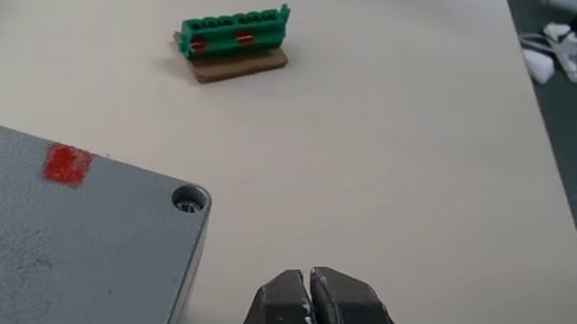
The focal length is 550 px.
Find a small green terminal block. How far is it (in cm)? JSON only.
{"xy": [252, 31], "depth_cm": 22.7}
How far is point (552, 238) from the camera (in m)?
0.23
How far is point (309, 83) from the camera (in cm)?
24.7
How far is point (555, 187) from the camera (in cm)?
24.9
